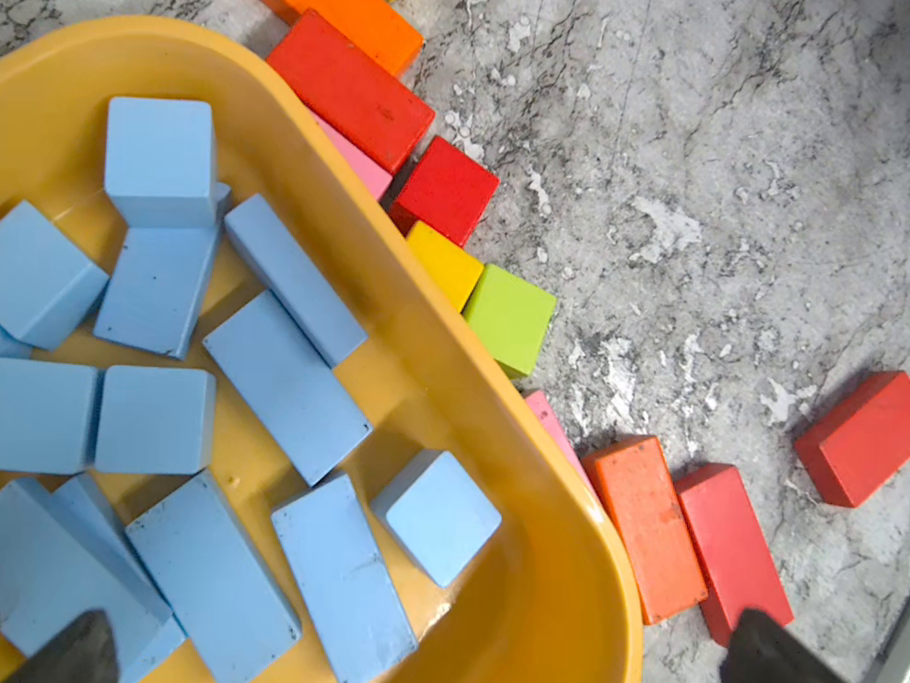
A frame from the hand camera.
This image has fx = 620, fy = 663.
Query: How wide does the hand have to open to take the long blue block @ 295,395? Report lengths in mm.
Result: It measures about 28 mm.
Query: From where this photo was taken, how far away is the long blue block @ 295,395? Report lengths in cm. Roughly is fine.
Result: Around 21 cm.
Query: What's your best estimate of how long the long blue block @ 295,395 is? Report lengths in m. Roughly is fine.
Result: around 0.06 m
